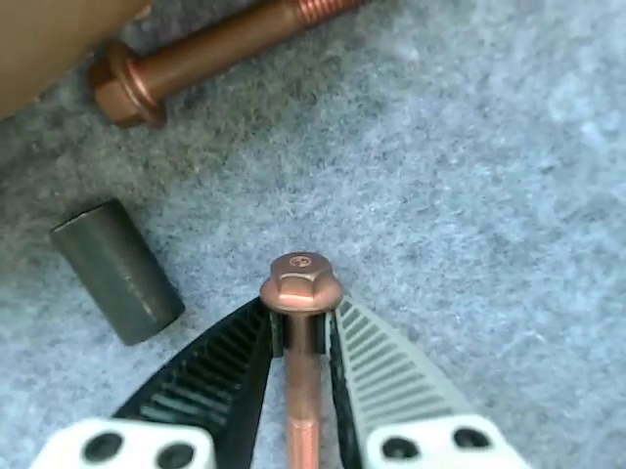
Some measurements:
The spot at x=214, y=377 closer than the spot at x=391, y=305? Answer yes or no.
yes
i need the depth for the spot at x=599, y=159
0.102 metres
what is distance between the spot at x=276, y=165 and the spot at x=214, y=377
0.050 metres
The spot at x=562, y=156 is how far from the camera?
0.102 metres
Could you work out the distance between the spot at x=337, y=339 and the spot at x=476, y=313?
0.039 metres
